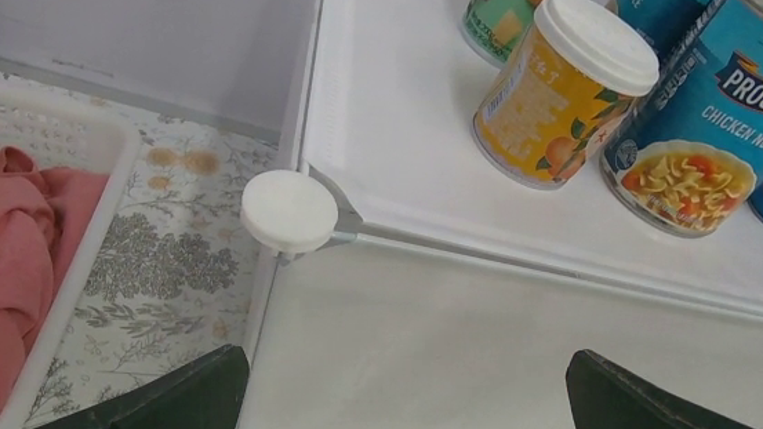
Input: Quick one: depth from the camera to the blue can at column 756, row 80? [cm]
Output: 24.4 cm
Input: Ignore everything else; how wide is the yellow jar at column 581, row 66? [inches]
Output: 2.3 in
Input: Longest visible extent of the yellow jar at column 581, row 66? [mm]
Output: 90 mm
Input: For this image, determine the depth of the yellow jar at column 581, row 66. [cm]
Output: 23.3 cm
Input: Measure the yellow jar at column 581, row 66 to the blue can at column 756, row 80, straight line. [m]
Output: 0.085 m
